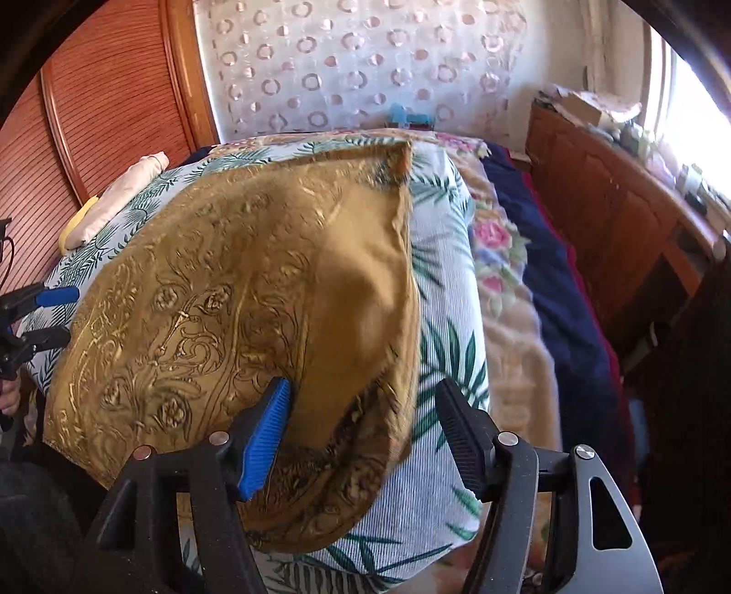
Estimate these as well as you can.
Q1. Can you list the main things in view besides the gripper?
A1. Gold cloth, bed with layered covers, wooden cabinets, patterned curtain

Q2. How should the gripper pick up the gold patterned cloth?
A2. Pinch it gently by an edge and lift slowly so that it doesn't snag or drag the bedding.

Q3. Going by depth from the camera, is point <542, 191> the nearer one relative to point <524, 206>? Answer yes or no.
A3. no

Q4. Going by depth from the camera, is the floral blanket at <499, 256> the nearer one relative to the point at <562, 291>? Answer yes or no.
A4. no

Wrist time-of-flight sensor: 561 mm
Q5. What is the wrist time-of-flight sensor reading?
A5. The wrist time-of-flight sensor reads 561 mm.

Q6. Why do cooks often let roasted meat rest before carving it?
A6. Resting helps the meat keep more of its juices when it is cut.

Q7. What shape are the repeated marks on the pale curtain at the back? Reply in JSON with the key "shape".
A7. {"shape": "round"}

